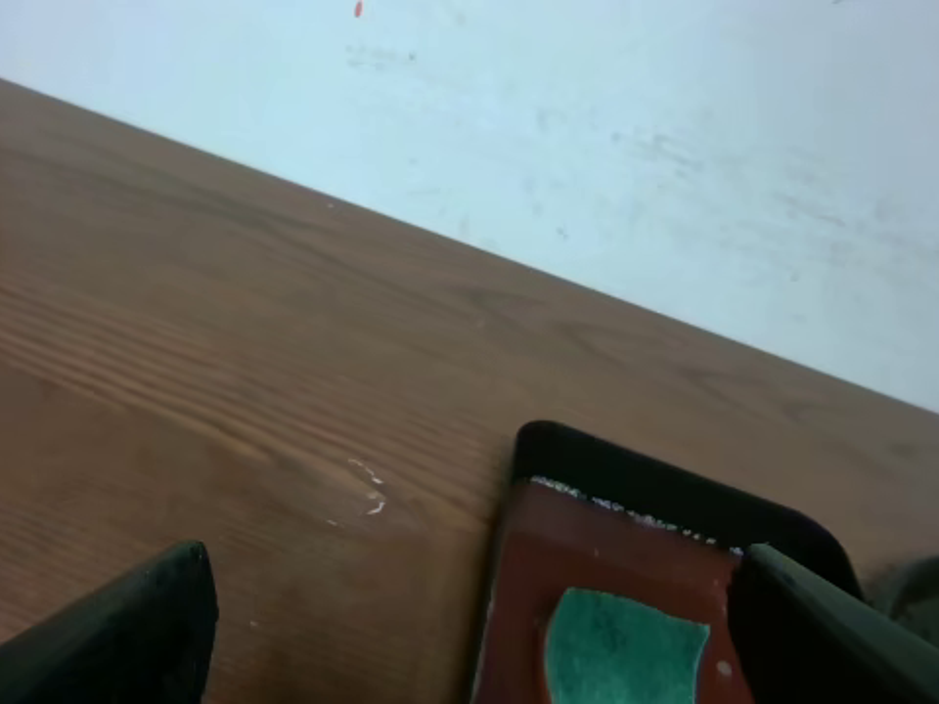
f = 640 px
1. In a straight line, how far is the green sponge from the fingertips, in meters? A rough figure will do. Digits only.
0.19
